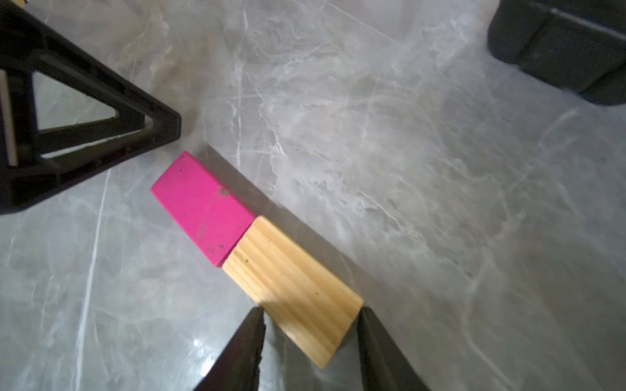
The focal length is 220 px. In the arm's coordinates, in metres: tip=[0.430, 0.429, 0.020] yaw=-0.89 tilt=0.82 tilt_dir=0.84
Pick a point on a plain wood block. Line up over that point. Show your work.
Plain wood block: pixel (294, 284)
Spot straight below the gripper: (312, 320)
Offset right in the image ≈ -0.006 m
Offset up in the image ≈ 0.013 m
Image right, in the arm's axes = (cos(yaw), sin(yaw)) = (cos(-0.89), sin(-0.89)) = (0.629, -0.777)
Image up, in the arm's axes = (-sin(yaw), cos(yaw)) = (0.777, 0.629)
Move = offset right · image right + offset up · image up = -0.006 · (0.629, -0.777) + 0.013 · (0.777, 0.629) = (0.006, 0.013) m
Target = tip + move = (0.430, 0.429) + (0.006, 0.013) = (0.436, 0.442) m
Length of the move = √(0.006² + 0.013²) = 0.014 m
Already lined up (within 0.02 m)? 0.014 < 0.02, so yes
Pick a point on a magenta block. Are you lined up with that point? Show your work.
Magenta block: pixel (202, 206)
Spot straight below the gripper: (312, 320)
Offset right in the image ≈ -0.055 m
Offset up in the image ≈ 0.048 m
Image right, in the arm's axes = (cos(yaw), sin(yaw)) = (cos(-0.89), sin(-0.89)) = (0.629, -0.777)
Image up, in the arm's axes = (-sin(yaw), cos(yaw)) = (0.777, 0.629)
Move = offset right · image right + offset up · image up = -0.055 · (0.629, -0.777) + 0.048 · (0.777, 0.629) = (0.003, 0.073) m
Target = tip + move = (0.430, 0.429) + (0.003, 0.073) = (0.433, 0.502) m
Length of the move = √(0.003² + 0.073²) = 0.073 m
Lined up (within 0.02 m)? 0.073 ≥ 0.02, so no
